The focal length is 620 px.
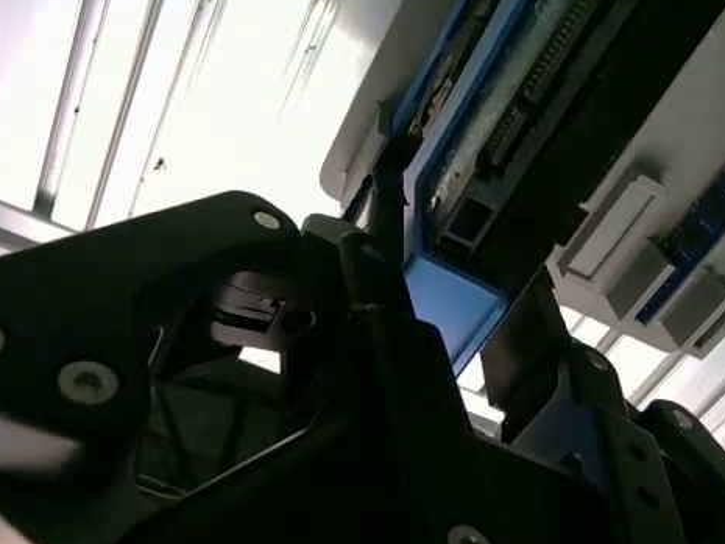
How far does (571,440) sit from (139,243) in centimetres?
7.3

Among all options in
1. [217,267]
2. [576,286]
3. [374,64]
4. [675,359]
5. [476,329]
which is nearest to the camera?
[217,267]

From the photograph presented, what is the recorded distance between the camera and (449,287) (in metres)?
0.12

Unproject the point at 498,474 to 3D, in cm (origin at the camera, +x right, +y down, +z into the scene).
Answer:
(1.9, 2.8, 8.4)

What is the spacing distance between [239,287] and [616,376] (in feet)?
0.24

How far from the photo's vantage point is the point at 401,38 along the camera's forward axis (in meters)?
0.24

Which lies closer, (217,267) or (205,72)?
(217,267)

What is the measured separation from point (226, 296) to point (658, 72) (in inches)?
3.14

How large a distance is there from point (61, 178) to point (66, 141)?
0.72 inches

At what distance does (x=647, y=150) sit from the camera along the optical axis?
10.12 inches

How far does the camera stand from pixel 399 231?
127 mm

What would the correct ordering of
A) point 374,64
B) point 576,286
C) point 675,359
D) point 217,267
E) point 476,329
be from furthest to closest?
1. point 675,359
2. point 576,286
3. point 374,64
4. point 476,329
5. point 217,267

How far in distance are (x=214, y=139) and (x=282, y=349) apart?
0.613ft

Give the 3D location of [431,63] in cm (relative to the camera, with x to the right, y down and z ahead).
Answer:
(2.4, -7.2, 21.3)

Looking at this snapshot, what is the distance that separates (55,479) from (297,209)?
0.23 m

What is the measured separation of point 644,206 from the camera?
261 millimetres

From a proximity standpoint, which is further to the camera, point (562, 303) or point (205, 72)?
point (562, 303)

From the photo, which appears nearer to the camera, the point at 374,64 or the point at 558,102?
the point at 558,102

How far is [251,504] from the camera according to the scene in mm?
68

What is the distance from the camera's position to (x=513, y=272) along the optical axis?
0.386 feet

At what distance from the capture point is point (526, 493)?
8.3 centimetres

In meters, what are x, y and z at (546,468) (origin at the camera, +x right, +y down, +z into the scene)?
(0.027, 0.029, 0.088)

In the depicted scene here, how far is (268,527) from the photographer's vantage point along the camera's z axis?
0.07 meters
